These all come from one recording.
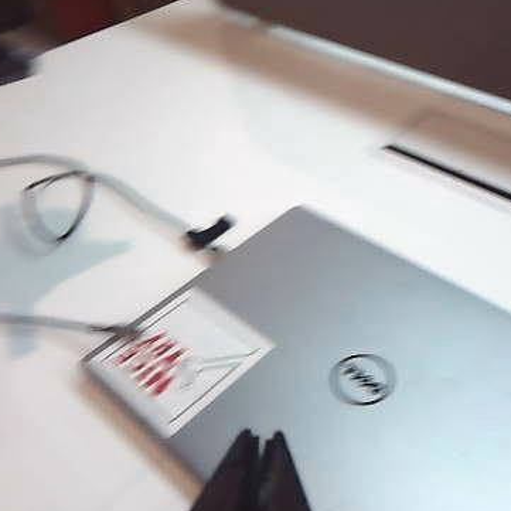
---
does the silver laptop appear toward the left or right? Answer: Right.
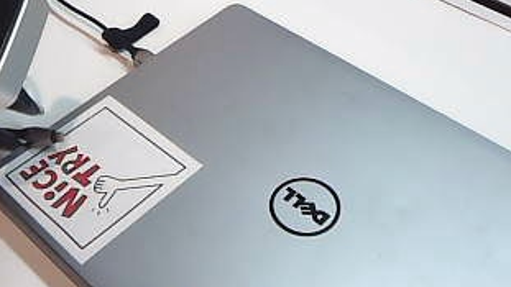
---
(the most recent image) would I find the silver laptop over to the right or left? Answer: Right.
